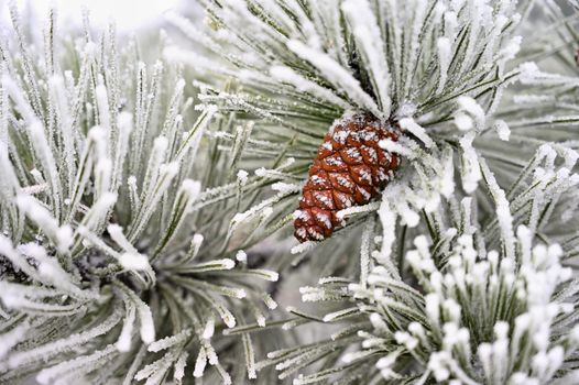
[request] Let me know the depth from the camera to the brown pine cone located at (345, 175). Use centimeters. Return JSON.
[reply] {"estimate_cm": 42.8}
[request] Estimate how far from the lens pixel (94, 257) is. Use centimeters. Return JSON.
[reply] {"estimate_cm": 46.0}
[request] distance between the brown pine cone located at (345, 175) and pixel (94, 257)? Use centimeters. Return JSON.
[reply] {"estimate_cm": 11.4}
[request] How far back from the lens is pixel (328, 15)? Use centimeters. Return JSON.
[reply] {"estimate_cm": 40.0}
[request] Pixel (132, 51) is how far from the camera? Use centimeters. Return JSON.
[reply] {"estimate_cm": 50.9}
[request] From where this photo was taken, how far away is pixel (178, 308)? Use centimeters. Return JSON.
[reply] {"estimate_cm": 47.7}
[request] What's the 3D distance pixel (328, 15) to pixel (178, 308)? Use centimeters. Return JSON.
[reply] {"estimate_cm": 15.2}
